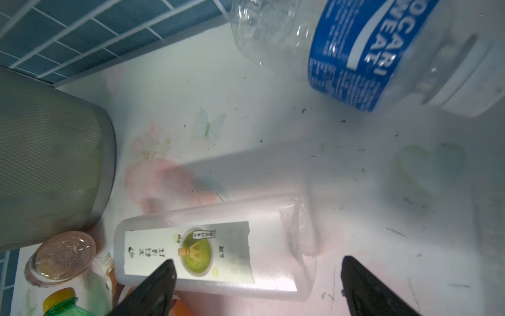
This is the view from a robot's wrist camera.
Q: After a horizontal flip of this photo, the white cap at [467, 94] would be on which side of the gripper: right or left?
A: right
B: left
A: B
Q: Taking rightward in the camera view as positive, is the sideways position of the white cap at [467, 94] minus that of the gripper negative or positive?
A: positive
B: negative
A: A
